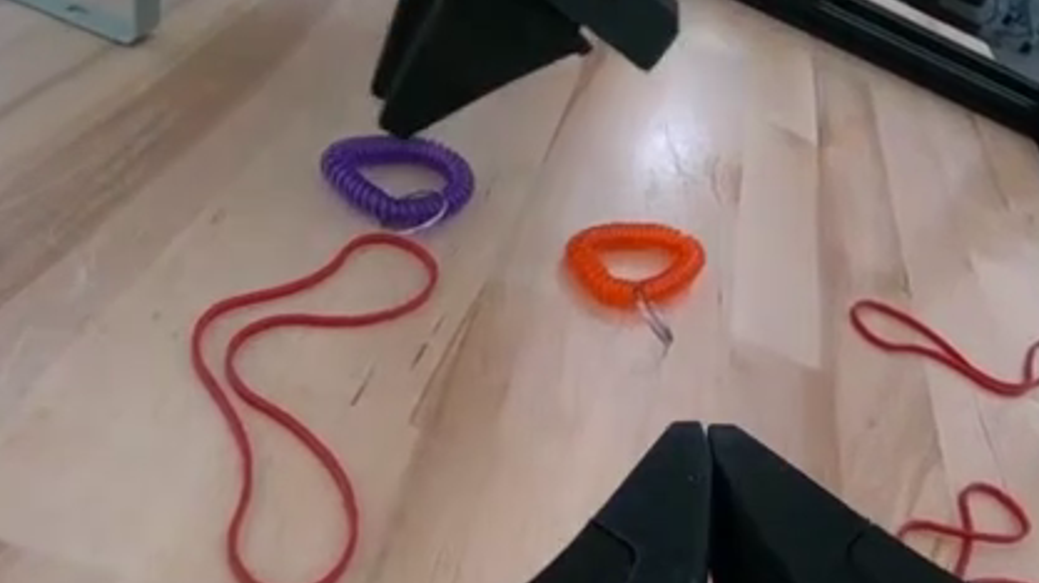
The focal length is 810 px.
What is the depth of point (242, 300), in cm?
23.8
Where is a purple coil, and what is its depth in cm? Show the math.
Position in the image: (355, 155)
Edge pixels: (330, 181), (472, 181)
Size in the image = 472 − 330 = 142 px
Physical size ≈ 5.2 cm
Distance = focal length × physical size / size in the image = 810 × 5.2 / 142 = 29.7 cm
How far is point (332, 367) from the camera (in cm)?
23.5
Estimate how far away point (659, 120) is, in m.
0.41
